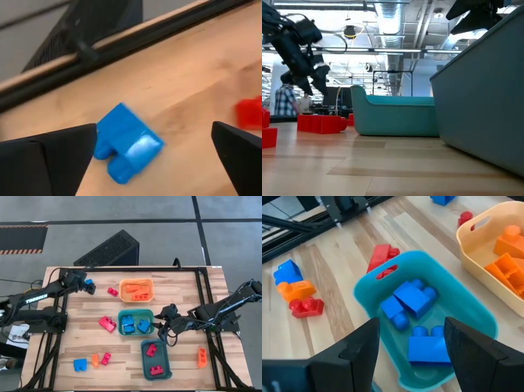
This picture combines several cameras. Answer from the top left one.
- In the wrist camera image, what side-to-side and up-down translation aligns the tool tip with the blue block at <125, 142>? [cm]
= 2.3 to the left, then 4.1 down
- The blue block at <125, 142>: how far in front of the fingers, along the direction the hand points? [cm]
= 4.8
